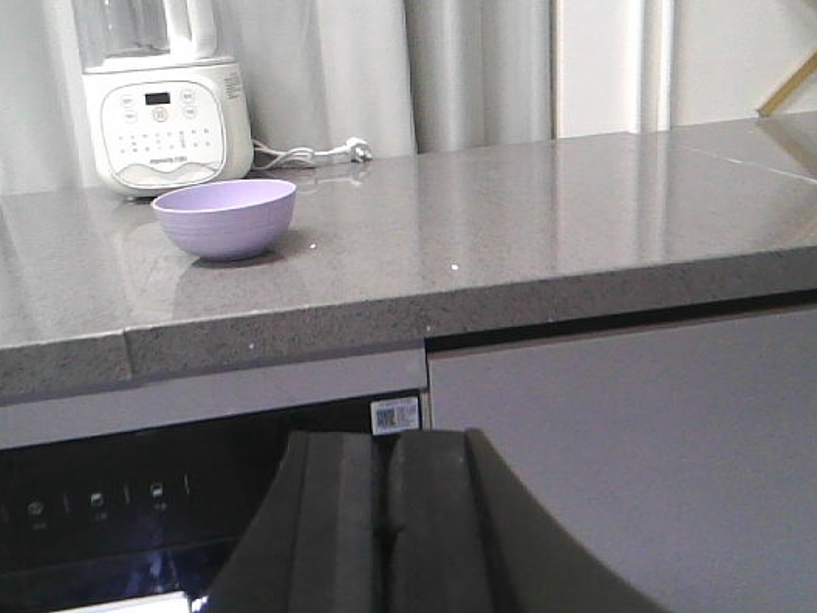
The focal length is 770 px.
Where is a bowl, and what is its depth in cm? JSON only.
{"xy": [225, 222], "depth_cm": 66.8}
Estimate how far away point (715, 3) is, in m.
1.20
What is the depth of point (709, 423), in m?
0.68
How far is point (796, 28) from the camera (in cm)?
123.3
